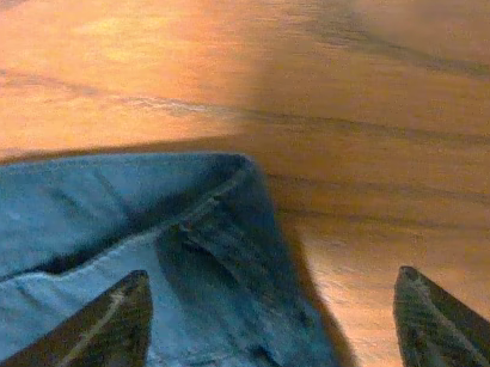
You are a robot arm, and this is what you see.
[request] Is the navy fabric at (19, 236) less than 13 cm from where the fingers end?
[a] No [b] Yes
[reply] [b]
